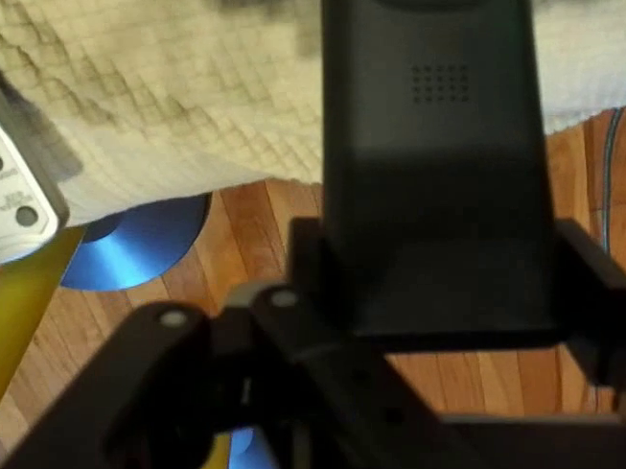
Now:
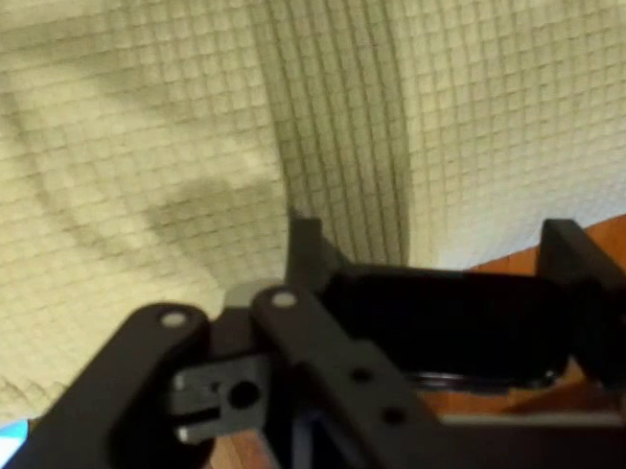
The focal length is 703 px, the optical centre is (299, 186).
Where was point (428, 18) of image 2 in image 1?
out of view
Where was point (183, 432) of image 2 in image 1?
on the gripper
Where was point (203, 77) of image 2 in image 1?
out of view
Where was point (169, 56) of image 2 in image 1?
out of view
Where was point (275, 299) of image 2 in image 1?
on the gripper
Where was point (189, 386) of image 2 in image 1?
on the gripper
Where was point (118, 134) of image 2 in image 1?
out of view
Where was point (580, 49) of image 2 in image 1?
out of view
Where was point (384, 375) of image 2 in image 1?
on the gripper
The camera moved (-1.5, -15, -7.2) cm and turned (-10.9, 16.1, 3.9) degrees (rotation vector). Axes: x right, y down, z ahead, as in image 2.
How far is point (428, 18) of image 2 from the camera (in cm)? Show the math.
Same point in image 1: out of view, so can't triangulate
Estimated depth ~ 25.8 cm
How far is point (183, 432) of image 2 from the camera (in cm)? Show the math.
Same point in image 1: it moves with the camera, so can't triangulate
Estimated depth ~ 11.6 cm
